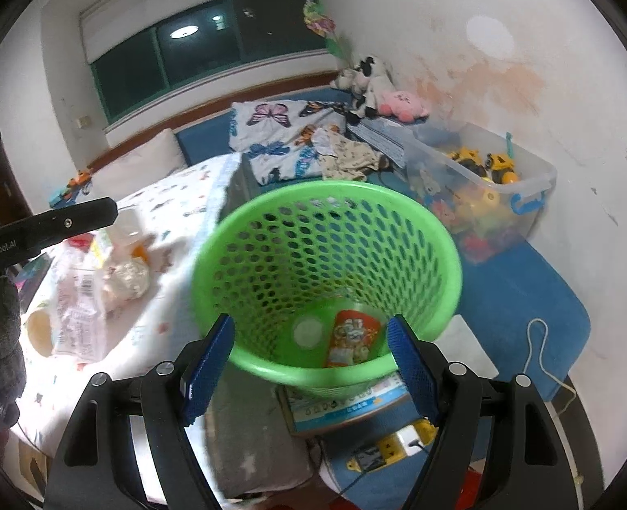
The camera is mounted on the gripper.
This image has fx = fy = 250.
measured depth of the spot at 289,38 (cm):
144.9
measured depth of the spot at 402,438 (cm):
27.3
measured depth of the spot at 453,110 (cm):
71.5
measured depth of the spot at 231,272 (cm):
28.5
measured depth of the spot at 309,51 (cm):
150.5
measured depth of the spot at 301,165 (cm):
104.7
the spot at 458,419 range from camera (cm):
4.9
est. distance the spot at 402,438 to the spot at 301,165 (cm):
102.8
